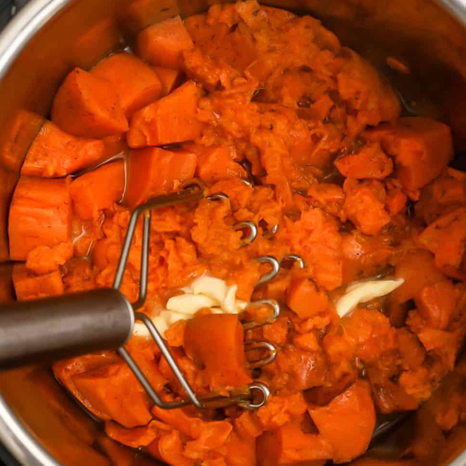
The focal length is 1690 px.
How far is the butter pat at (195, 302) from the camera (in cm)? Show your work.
Opposite edges: (134, 334), (245, 301)
Real span ≈ 5.1 cm
Apparent span = sqrt((245 - 134)^2 + (334 - 301)^2) = 116 px
Depth = focal length * real span / apparent span = 1690 * 5.1 / 116 = 74.3 cm
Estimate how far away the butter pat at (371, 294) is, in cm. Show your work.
Opposite edges: (335, 312), (402, 278)
Real span ≈ 3.3 cm
Apparent span = sqrt((402 - 335)^2 + (312 - 278)^2) = 75 px
Depth = focal length * real span / apparent span = 1690 * 3.3 / 75 = 74.4 cm
